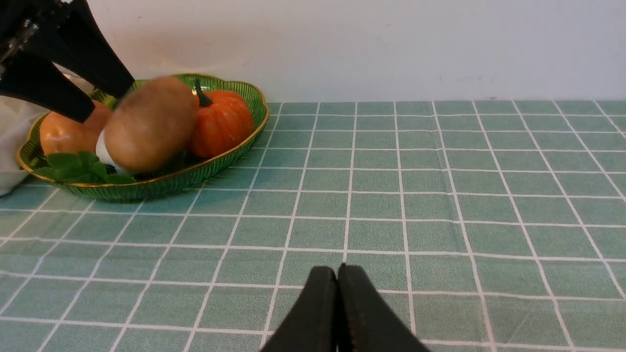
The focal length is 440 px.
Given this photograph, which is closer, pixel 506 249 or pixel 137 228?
pixel 506 249

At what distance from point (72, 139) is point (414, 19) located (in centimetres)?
40.5

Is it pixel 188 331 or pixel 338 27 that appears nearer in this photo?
pixel 188 331

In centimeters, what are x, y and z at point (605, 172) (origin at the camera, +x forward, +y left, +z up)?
(44.9, -28.5, 1.2)

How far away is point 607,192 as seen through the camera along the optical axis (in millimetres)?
421

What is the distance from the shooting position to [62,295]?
34.8cm

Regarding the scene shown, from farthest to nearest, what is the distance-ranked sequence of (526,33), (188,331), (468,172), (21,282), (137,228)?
(526,33), (468,172), (137,228), (21,282), (188,331)

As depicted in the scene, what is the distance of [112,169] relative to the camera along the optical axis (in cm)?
43.0

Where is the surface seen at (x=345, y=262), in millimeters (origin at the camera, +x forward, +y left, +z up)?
(362, -19, -64)

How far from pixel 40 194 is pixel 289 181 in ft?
0.85

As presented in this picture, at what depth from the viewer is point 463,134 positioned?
1.734 ft

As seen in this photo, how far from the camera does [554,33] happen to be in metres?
0.54

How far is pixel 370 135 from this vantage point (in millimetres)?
538

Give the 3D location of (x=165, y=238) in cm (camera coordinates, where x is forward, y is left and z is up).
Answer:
(39.7, 14.0, -4.9)

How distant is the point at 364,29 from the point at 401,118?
0.12 metres

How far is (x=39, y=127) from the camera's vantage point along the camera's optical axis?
0.49 meters

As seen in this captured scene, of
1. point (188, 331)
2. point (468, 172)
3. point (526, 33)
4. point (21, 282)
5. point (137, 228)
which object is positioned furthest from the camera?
point (526, 33)

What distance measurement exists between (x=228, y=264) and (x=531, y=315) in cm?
23.2

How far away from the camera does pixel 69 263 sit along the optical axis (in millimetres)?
377

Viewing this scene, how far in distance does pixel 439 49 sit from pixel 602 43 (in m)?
0.19

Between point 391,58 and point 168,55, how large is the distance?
11.85 inches

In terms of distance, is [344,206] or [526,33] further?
[526,33]

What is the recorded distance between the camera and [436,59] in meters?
0.57
